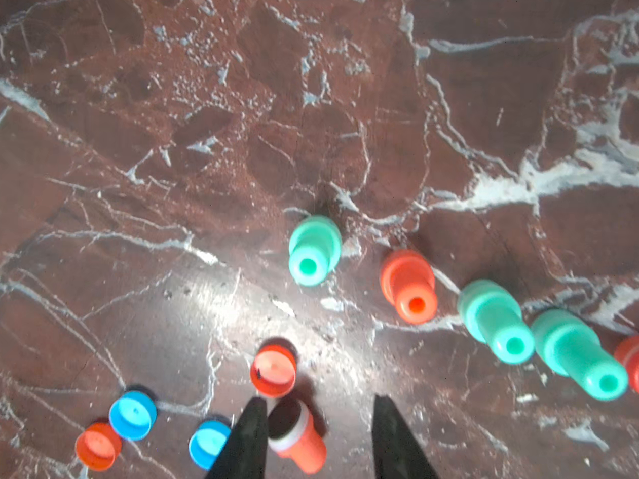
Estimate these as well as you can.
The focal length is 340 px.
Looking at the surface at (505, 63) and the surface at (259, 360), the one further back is the surface at (259, 360).
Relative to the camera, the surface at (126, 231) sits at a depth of 7.6in.
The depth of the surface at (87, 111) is 7.0in.
